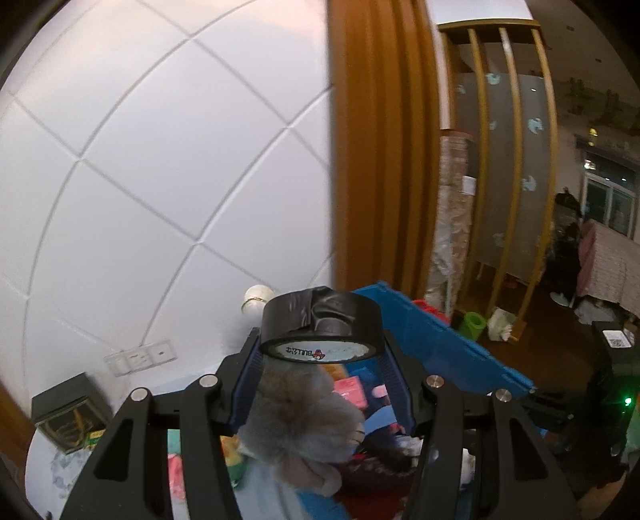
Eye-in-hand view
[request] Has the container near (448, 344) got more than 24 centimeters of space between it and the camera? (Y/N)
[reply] Y.
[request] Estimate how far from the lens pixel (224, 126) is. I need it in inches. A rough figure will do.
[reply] 21 inches.
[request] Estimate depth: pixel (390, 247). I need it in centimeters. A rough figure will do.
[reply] 84 centimeters.
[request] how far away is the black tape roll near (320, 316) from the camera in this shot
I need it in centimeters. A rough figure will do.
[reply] 8 centimeters.
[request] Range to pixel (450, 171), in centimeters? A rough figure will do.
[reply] 101 centimeters.
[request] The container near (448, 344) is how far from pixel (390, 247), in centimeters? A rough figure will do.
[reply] 45 centimeters.
